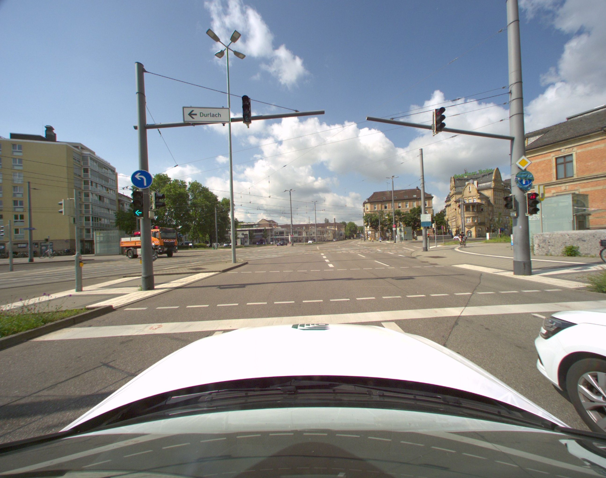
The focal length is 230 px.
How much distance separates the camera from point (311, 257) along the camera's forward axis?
19.7 meters

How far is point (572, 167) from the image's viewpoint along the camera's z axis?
23.9 meters

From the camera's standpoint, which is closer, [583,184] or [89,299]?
[89,299]

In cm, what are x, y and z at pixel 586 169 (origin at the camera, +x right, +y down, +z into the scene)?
(2836, -680, 2300)

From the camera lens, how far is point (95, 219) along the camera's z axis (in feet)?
174

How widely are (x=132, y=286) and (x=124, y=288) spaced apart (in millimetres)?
393

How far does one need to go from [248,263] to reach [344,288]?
977cm

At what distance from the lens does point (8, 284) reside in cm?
1001

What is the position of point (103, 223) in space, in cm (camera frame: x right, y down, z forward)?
(-5045, -352, 5604)

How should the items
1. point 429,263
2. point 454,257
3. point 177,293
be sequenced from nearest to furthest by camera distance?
1. point 177,293
2. point 429,263
3. point 454,257

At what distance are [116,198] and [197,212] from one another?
21135 mm

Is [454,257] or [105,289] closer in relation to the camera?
[105,289]

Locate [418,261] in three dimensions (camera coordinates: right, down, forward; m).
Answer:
(7.66, 1.58, 15.55)

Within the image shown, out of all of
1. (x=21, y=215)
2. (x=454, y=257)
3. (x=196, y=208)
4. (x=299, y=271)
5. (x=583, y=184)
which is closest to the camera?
(x=299, y=271)

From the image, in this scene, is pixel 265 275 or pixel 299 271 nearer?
pixel 265 275

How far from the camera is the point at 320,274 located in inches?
409

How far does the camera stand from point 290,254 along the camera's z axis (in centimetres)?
2304

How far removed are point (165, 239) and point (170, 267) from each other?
14085mm

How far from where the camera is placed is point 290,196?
56313 millimetres

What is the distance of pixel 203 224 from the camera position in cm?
6744

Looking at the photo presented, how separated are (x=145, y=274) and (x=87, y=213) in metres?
58.2

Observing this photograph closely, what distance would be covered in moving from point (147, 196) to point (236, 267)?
201 ft

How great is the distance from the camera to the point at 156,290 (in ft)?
23.6
